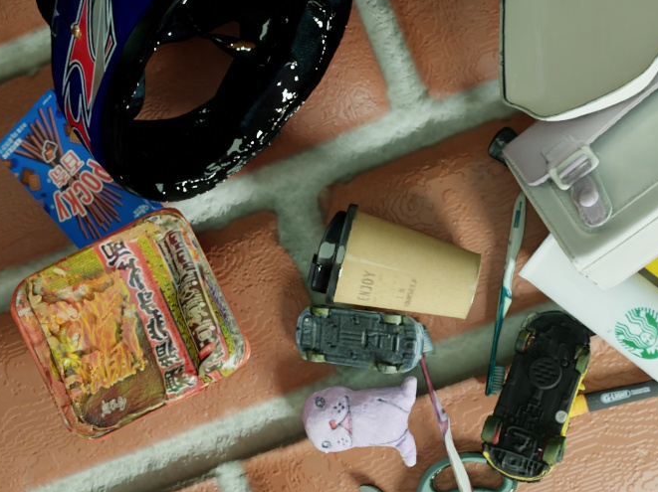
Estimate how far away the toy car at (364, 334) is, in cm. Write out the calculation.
Edges: (295, 332), (432, 348)
Physical span across the line of sight ≈ 12.7 cm
Span in pixels = √((432 − 295)² + (348 − 332)²) = 138 px
Focal length ≈ 910 px
Depth = focal length × physical span ÷ span in pixels = 910 × 12.7 ÷ 138 = 83.7 cm
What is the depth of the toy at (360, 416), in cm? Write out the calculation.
Edges: (301, 419), (408, 419)
Physical span across the line of sight ≈ 9.8 cm
Span in pixels = 408 − 301 = 107 px
Depth = focal length × physical span ÷ span in pixels = 910 × 9.8 ÷ 107 = 83.3 cm
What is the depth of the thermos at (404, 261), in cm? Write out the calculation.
Edges: (319, 245), (471, 306)
Physical span across the line of sight ≈ 14.6 cm
Span in pixels = √((471 − 319)² + (306 − 245)²) = 164 px
Depth = focal length × physical span ÷ span in pixels = 910 × 14.6 ÷ 164 = 81.0 cm
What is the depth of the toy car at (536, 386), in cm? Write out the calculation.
Edges: (560, 311), (512, 479)
Physical span across the line of sight ≈ 15.5 cm
Span in pixels = √((560 − 512)² + (479 − 311)²) = 175 px
Depth = focal length × physical span ÷ span in pixels = 910 × 15.5 ÷ 175 = 80.6 cm
